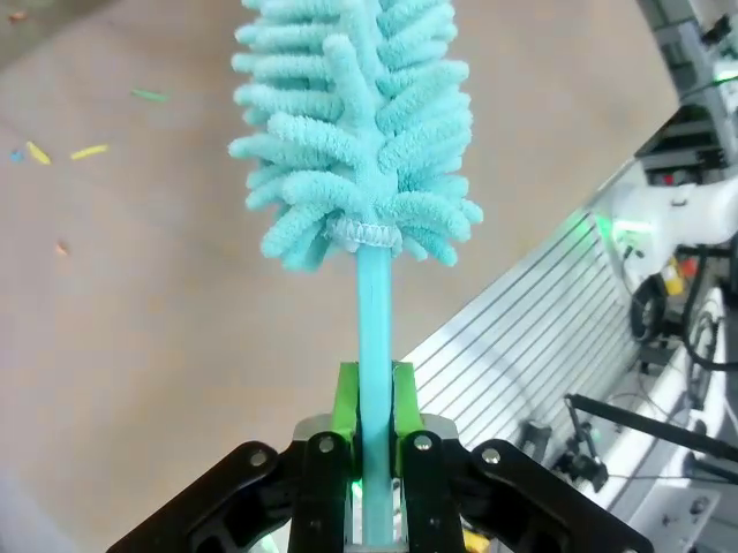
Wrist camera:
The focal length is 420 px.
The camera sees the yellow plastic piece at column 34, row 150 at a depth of 25.4 centimeters.
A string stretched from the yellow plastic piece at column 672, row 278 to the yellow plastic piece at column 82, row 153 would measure 105.3 centimeters.
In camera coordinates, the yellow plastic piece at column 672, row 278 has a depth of 77.5 centimeters.
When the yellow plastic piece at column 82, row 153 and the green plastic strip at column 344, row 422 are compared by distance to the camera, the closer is the green plastic strip.
